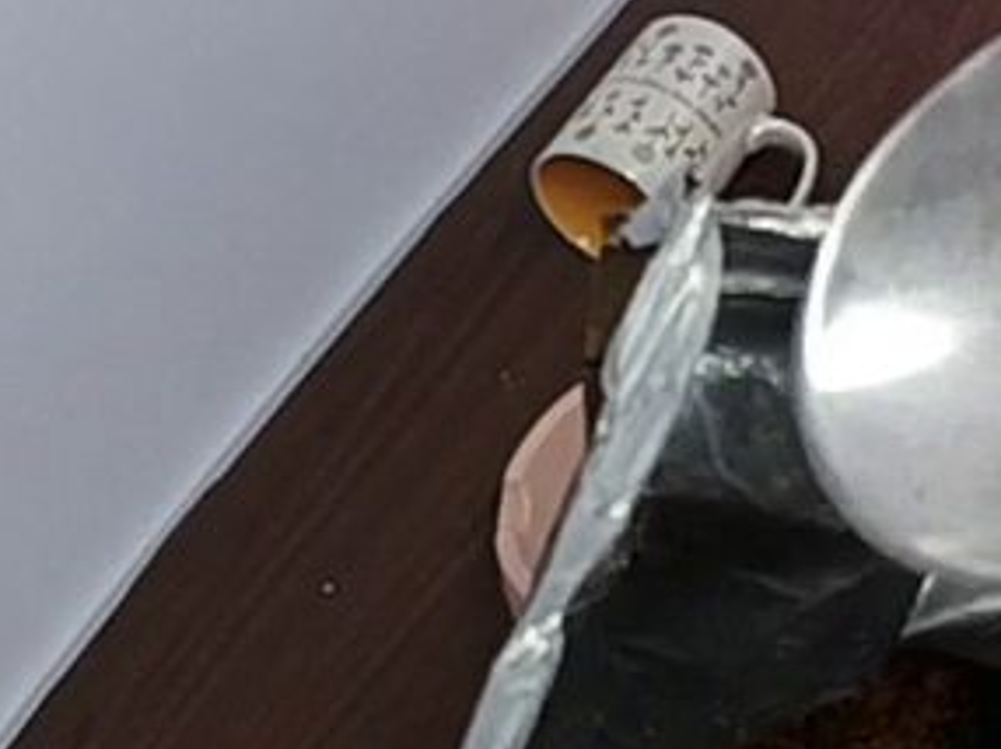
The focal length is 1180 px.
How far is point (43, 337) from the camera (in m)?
0.61
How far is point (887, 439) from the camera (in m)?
0.10
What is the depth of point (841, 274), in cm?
10.9
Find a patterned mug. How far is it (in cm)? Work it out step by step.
Pixel: (687, 99)
Edges: (536, 160), (774, 99)
Apparent span = sqrt((774 - 536)^2 + (160 - 99)^2) = 246 px
Physical span: about 13.2 cm
Distance from the camera = focal length * physical span / apparent span = 1180 * 13.2 / 246 = 63.3 cm
